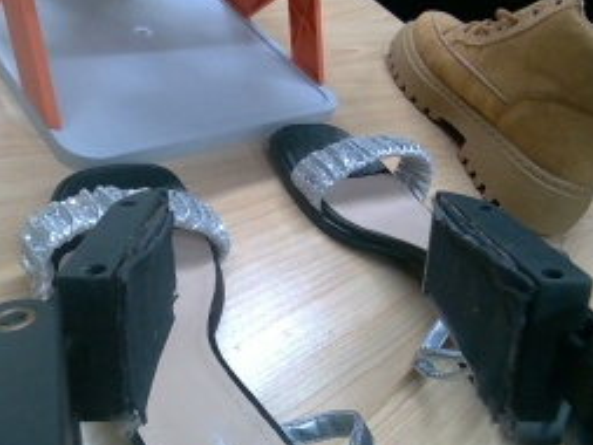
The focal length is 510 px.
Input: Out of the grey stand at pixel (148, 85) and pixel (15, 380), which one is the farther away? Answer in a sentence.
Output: For the grey stand at pixel (148, 85) versus pixel (15, 380), the deeper object is the grey stand at pixel (148, 85).
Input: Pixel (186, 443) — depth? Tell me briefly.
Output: Pixel (186, 443) sits 16.8cm from the camera.
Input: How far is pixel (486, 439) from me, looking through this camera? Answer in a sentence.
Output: Relative to the camera, pixel (486, 439) sits at a depth of 26.9cm.
